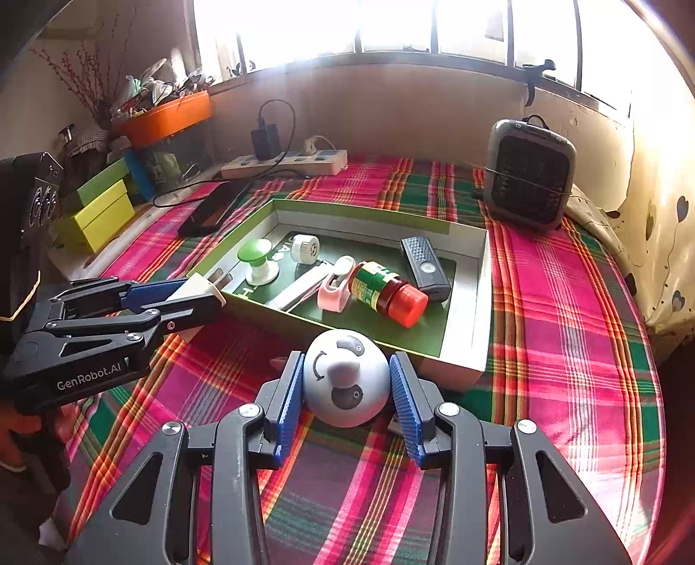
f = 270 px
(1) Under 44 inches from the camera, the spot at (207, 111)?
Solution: Yes
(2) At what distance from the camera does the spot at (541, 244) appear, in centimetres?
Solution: Roughly 26.4 centimetres from the viewpoint.
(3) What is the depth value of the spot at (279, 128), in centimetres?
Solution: It's 49.8 centimetres away.
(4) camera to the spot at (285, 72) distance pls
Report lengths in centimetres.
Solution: 40.6 centimetres, roughly.
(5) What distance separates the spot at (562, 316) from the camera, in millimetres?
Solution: Depth: 188 millimetres.
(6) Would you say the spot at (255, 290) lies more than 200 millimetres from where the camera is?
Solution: Yes
